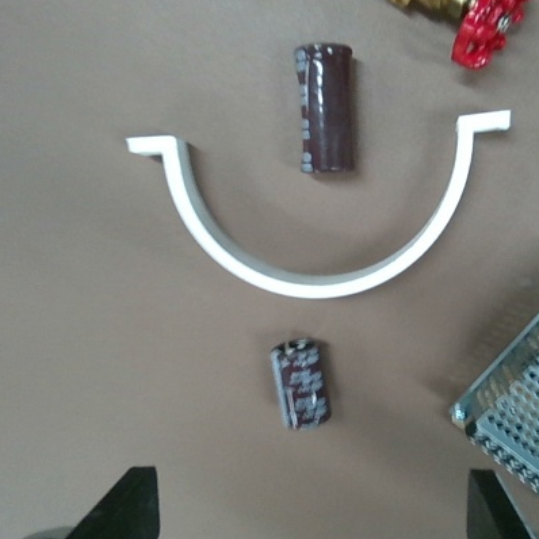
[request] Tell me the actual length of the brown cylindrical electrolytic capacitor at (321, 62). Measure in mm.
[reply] About 61 mm.
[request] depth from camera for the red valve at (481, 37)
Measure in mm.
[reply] Depth: 233 mm.
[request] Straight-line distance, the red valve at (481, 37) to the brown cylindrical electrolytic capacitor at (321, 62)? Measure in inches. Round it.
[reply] Around 3 in.
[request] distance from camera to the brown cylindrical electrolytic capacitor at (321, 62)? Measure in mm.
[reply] It's 256 mm away.
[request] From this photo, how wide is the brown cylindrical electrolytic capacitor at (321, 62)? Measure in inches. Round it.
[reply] Maybe 1 in.
